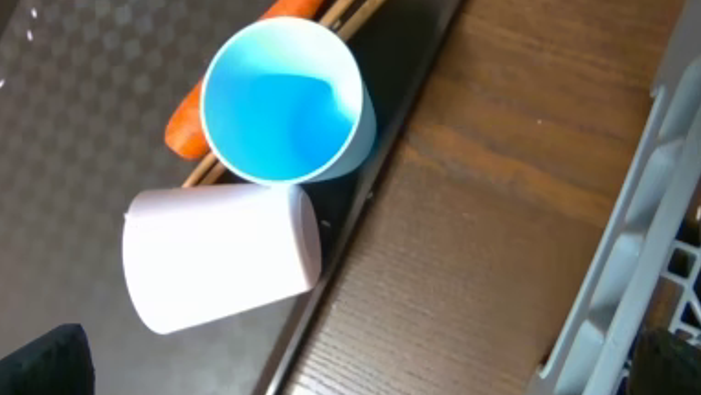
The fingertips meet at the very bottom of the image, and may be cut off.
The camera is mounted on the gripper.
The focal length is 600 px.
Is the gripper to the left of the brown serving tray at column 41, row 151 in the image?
No.
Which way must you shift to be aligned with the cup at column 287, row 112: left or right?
left
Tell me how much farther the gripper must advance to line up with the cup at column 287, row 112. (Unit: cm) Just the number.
24.3
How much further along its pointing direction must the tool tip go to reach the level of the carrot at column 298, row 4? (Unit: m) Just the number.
0.273
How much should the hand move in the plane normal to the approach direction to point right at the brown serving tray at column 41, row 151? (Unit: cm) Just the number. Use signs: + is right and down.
(-21.7, 8.6)
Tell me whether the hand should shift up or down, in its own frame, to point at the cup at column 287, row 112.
down
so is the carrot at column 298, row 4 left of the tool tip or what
Yes.
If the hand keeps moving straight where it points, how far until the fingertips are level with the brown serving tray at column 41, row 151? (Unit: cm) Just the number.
28.2
